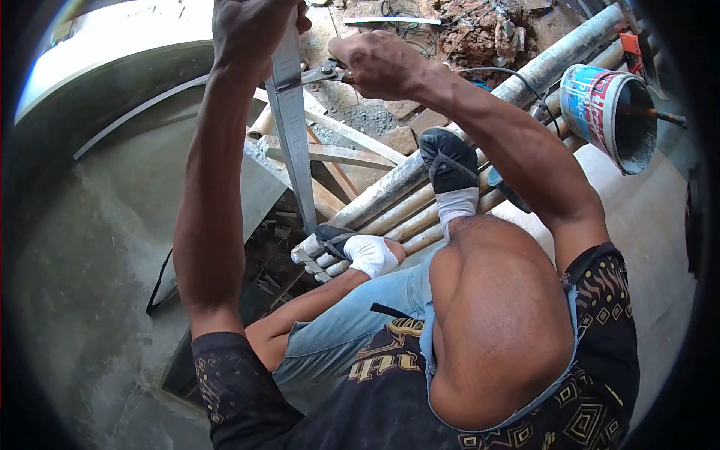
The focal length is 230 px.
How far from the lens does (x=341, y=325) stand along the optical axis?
1.253ft

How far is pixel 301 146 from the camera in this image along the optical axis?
36.1cm

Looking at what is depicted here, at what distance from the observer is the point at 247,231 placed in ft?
3.38

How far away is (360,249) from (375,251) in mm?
40

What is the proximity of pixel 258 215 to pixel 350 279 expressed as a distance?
81.6 centimetres

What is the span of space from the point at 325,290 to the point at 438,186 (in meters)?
0.32

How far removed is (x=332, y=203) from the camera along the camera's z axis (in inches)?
27.53

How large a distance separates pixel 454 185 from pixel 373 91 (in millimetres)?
272

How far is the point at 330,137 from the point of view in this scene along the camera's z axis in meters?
1.99

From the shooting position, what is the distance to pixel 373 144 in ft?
3.48

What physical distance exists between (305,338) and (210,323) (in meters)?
0.20

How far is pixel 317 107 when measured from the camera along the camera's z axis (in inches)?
72.06

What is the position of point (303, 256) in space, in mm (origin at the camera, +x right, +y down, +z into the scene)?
(-159, 117, 749)

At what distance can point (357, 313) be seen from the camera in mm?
399

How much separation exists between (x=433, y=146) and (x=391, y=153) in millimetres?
697

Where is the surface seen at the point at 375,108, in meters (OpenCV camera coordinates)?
(0.195, -0.938, 1.756)

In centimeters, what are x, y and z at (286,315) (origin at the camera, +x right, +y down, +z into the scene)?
(-12.0, 17.5, 38.7)

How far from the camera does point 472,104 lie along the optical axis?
0.20 meters
